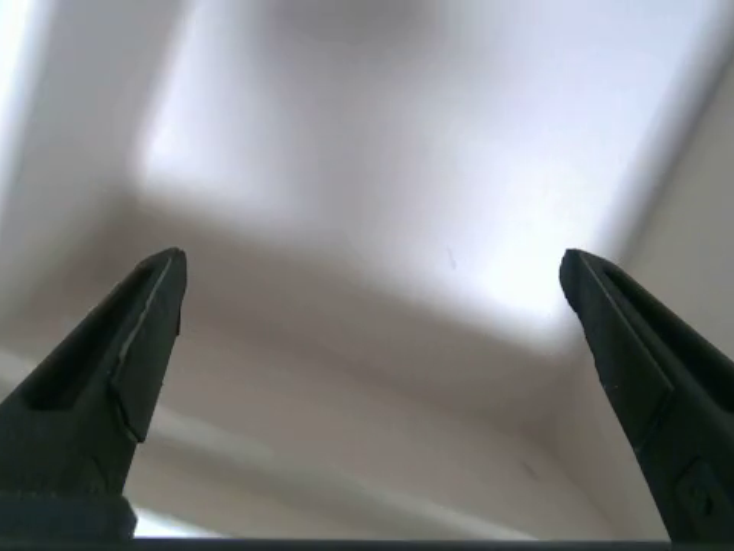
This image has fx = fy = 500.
Question: Tell me: the surface at [315, 363] or the surface at [711, 285], which is nearer the camera? Tell me briefly.
Answer: That would be the surface at [711, 285].

Question: What distance is the surface at [246, 285] from the camera at in cm? Tell me briefly.
Answer: The camera is 33.3 cm from the surface at [246, 285].

Question: So how far away from us is the surface at [3, 319] in this picture in cm? Tell me briefly.
Answer: The depth is 22.2 cm.

Question: Estimate how far from the lens the surface at [320, 51] is. Answer in cm. Tell me briefly.
Answer: It's 31.2 cm away.

Question: Give me the depth of the surface at [372, 231]. Answer in cm. Tell me briefly.
Answer: Roughly 33.5 cm from the viewpoint.

Question: What's the depth of the surface at [583, 199] in this frame in cm? Tell me briefly.
Answer: The depth is 34.4 cm.

Question: Please compute the straight-line distance between the surface at [246, 285] and the surface at [320, 51]. Answer in cm. Tell me briefly.
Answer: The distance is about 15.8 cm.

